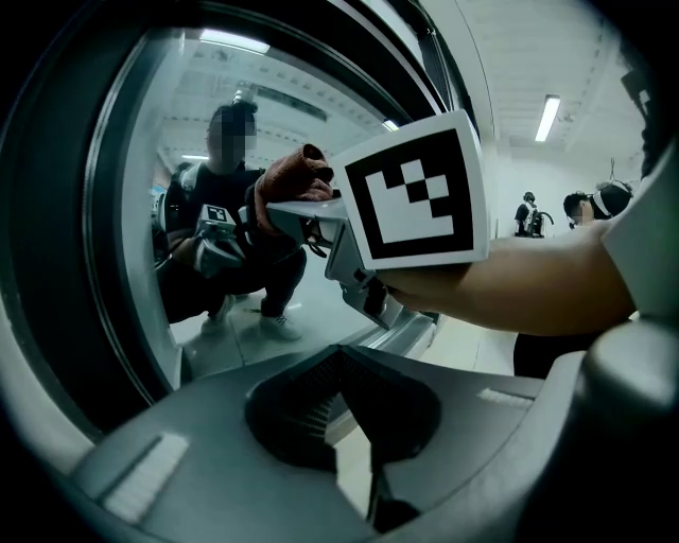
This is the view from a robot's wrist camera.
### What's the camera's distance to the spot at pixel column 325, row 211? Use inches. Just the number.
4.8

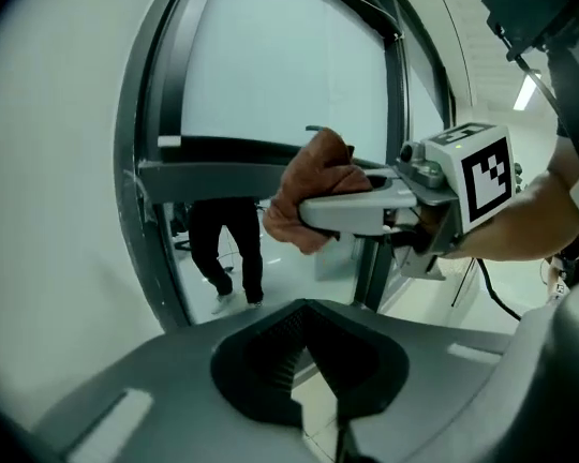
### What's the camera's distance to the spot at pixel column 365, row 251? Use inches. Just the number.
35.8

